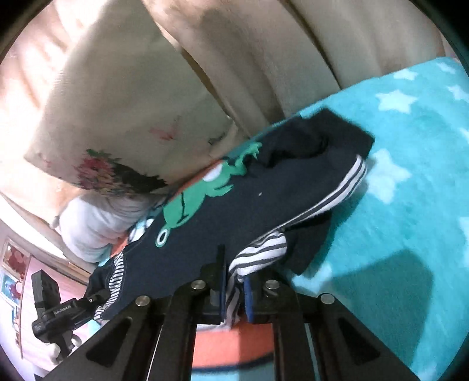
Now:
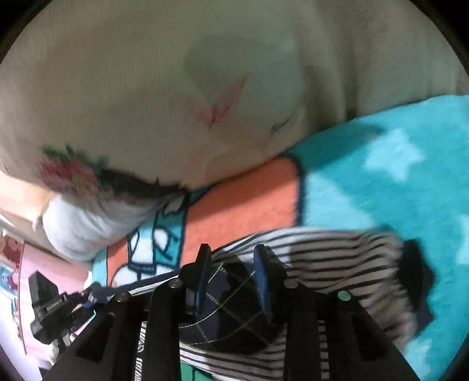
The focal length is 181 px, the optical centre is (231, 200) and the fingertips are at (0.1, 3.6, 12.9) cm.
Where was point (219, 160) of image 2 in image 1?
[180, 162]
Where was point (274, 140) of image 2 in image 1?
[215, 147]
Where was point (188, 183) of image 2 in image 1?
[163, 178]
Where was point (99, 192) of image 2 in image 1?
[113, 182]
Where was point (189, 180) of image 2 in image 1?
[164, 176]
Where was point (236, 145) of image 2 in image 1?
[189, 152]
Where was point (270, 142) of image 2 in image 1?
[212, 149]
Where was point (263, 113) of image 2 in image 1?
[200, 132]
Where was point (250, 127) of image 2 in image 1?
[195, 141]
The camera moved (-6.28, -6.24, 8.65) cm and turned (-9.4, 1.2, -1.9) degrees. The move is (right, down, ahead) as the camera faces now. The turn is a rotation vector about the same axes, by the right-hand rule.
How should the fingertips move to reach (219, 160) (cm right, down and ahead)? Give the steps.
In image 1: (180, 162)
Lens distortion: too large to triangulate
Depth: about 13.9 cm
Right of the camera = (x - centre x) * depth / focal length = (219 - 231) * 13.9 / 181 = -0.9 cm
Down from the camera = (y - centre y) * depth / focal length = (160 - 200) * 13.9 / 181 = -3.1 cm
From the fingertips = (right, down, depth) - fingertips = (-0.9, -3.1, 13.9) - (0.1, 3.6, 12.9) = (-1.0, -6.7, 1.0) cm
Between the fingers? no
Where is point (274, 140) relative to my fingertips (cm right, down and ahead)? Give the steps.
In image 1: (215, 147)
Lens distortion: small
Corrected for the turn = (215, 147) rotated by (9.4, -1.2, 1.9) degrees = (212, 112)
Disparity in x = 212 - 274 = -62 px
Pixels from centre = 212 - 231 = -19 px
Depth = (focal length * move right - pixels from centre * move ahead) / disparity = (181 * (-6.28) - (-19) * 8.65) / (-62) = (-1136.68 - (-164.35)) / (-62) = -972.33 / (-62) = 15.7 cm
Right of the camera: about 4.0 cm
Down from the camera: about -5.5 cm
From the fingertips = (right, down, depth) - fingertips = (4.0, -5.5, 15.7) - (0.1, 3.6, 12.9) = (3.9, -9.1, 2.8) cm
Between the fingers? no
